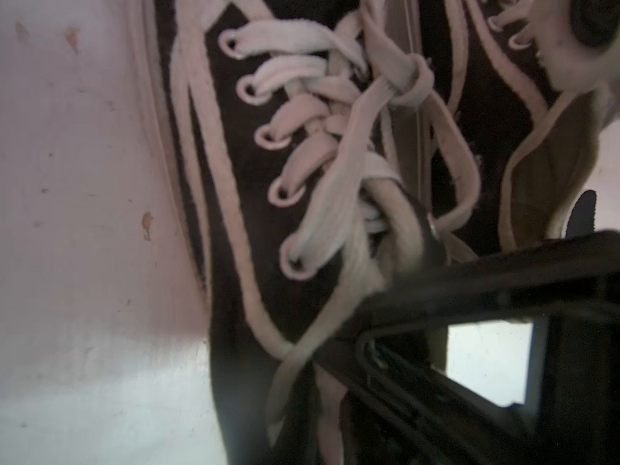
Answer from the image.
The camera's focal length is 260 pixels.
<question>Distance from camera: which is greater, point (x=116, y=94) or point (x=303, y=419)?</question>
<answer>Point (x=116, y=94)</answer>
<question>What's the range from the camera to point (x=321, y=98)?</question>
<answer>8.0cm</answer>
<question>Depth of point (x=536, y=131) from the viewer?</question>
<answer>9.0cm</answer>
<question>what is distance of point (x=288, y=55) to the camera</question>
<answer>7.8cm</answer>
<question>Camera-to-point (x=469, y=39) range?</question>
<answer>10.0cm</answer>
